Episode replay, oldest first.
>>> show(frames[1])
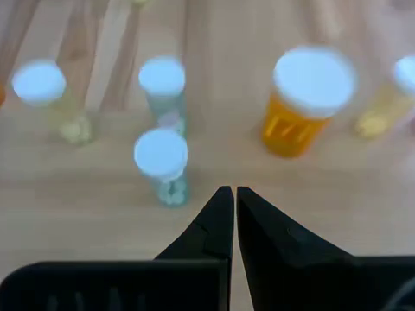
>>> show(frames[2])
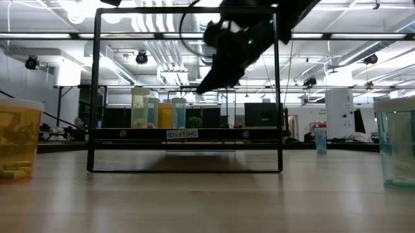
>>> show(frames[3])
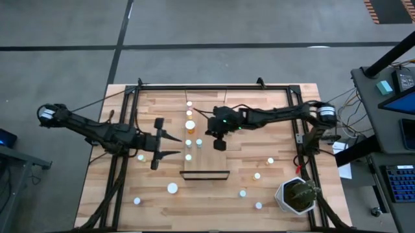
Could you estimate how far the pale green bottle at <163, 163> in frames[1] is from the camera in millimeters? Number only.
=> 132
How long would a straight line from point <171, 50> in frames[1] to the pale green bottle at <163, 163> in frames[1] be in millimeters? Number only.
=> 222
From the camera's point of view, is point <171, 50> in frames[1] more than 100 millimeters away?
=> Yep
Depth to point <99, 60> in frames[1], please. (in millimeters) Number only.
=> 311
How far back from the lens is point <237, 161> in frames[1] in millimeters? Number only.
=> 206
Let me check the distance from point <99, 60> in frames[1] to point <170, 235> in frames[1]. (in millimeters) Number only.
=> 224
